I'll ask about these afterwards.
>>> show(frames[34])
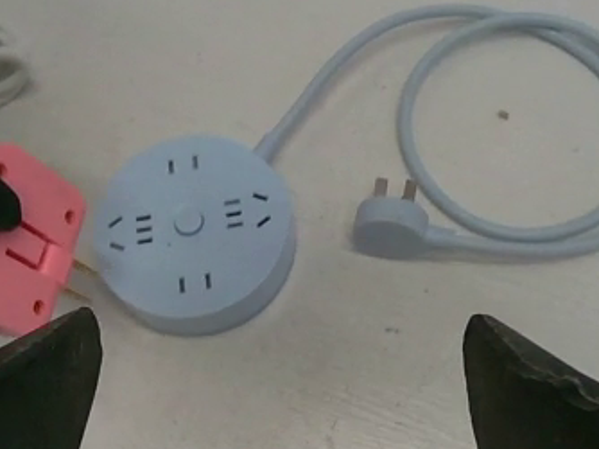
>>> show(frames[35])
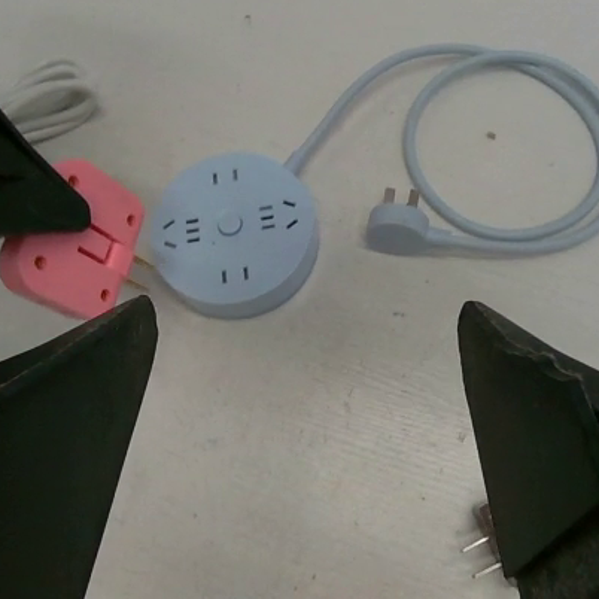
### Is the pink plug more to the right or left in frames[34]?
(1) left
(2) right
1

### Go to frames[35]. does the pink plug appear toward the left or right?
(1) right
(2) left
2

